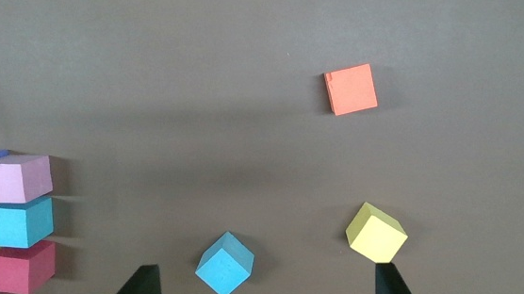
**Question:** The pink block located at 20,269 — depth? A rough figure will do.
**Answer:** 55 centimeters

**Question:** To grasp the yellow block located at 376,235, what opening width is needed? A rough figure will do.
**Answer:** 8 centimeters

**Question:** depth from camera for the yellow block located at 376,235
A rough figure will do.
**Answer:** 53 centimeters

